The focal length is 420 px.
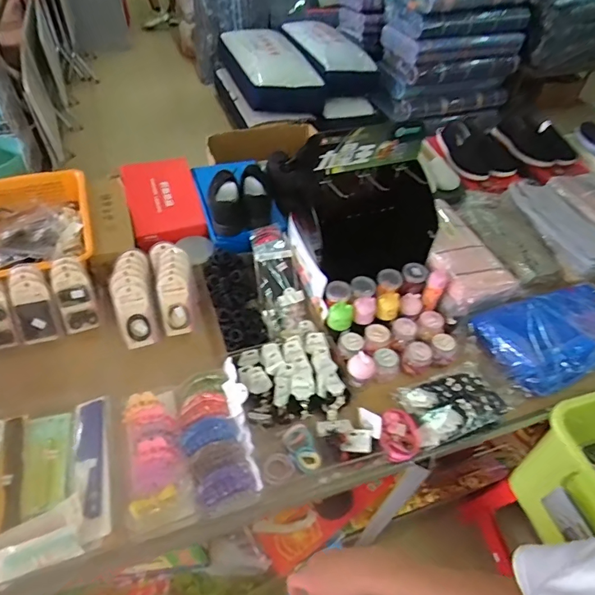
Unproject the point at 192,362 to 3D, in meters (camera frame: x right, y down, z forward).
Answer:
(-0.242, 0.151, 0.975)

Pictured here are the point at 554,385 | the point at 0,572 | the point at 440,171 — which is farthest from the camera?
the point at 440,171

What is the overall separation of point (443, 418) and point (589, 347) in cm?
39.5

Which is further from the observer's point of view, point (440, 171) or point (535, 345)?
point (440, 171)

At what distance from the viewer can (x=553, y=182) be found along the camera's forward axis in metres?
1.341

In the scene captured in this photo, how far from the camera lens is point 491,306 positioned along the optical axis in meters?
1.020

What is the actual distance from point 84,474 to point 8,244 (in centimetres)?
58.6

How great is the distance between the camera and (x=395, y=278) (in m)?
1.032

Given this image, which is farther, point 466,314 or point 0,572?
point 466,314

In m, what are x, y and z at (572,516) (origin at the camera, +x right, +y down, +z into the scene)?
(0.588, 0.468, 0.907)

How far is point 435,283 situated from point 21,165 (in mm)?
2333

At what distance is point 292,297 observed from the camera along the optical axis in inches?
39.57

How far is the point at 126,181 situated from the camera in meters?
1.180

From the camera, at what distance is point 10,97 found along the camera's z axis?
2255 mm

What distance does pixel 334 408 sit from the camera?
2.834ft

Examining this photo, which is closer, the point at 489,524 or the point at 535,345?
the point at 535,345

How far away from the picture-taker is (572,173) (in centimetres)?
138.2

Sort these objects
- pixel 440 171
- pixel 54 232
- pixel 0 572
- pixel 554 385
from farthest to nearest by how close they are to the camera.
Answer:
pixel 440 171 > pixel 54 232 > pixel 554 385 > pixel 0 572

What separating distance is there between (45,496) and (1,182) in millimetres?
833

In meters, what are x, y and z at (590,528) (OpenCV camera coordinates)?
(0.575, 0.454, 0.832)

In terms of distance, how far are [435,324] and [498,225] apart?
34.9 centimetres

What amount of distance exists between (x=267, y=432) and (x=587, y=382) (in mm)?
801

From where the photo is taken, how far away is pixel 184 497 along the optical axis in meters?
0.716
